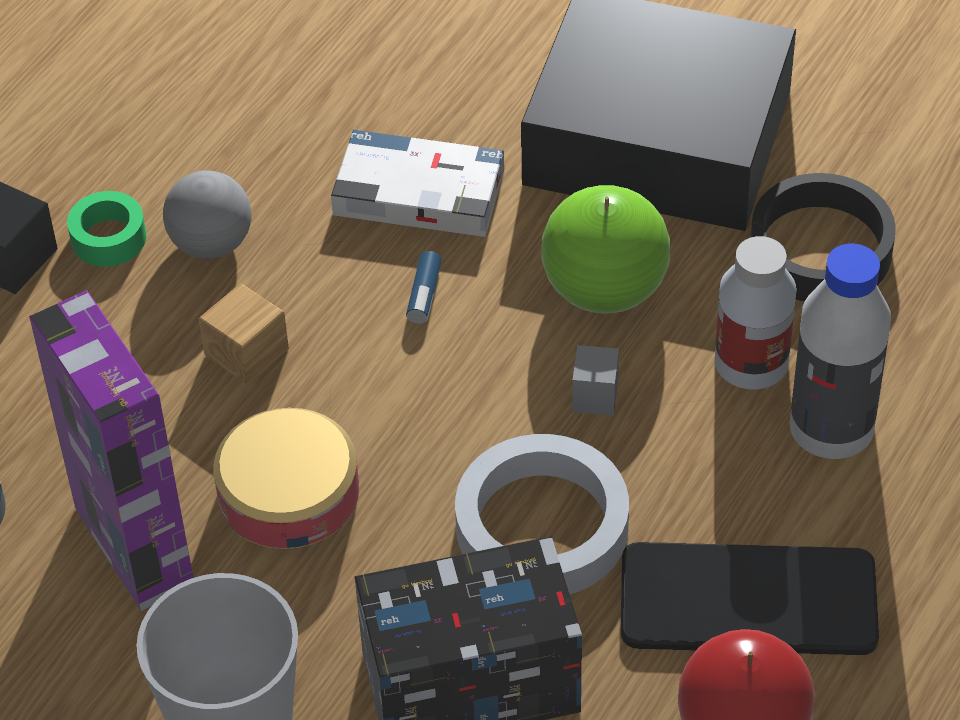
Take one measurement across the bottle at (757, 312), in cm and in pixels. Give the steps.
Real size ≈ 4.5 cm
Opposite edges: (718, 309), (793, 316)
Apparent size = √((793 - 718)² + (316 - 309)²) = 75 px
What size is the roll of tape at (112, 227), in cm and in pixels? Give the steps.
Real size ≈ 4.7 cm
Opposite edges: (70, 236), (143, 221)
Apparent size = √((143 - 70)² + (236 - 221)²) = 75 px
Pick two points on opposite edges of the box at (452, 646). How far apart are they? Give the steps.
Real size ≈ 12.4 cm
Opposite edges: (365, 665), (577, 621)
Apparent size = √((577 - 365)² + (665 - 621)²) = 217 px
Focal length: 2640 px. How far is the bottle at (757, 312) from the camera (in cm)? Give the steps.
Depth = focal length · real size / apparent size = 2640 · 4.5 / 75 = 158.4 cm
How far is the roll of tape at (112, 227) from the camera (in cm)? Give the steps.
Depth = focal length · real size / apparent size = 2640 · 4.7 / 75 = 165.4 cm
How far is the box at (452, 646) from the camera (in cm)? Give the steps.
Depth = focal length · real size / apparent size = 2640 · 12.4 / 217 = 150.9 cm
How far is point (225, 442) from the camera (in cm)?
157.2
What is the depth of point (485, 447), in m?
1.609
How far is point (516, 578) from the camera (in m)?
1.451
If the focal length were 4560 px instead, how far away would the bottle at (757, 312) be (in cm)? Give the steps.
Depth = focal length · real size / apparent size = 4560 · 4.5 / 75 = 273.6 cm
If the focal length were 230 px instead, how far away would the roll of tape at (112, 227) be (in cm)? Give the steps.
Depth = focal length · real size / apparent size = 230 · 4.7 / 75 = 14.4 cm
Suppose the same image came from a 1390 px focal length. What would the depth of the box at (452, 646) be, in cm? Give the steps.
Depth = focal length · real size / apparent size = 1390 · 12.4 / 217 = 79.4 cm
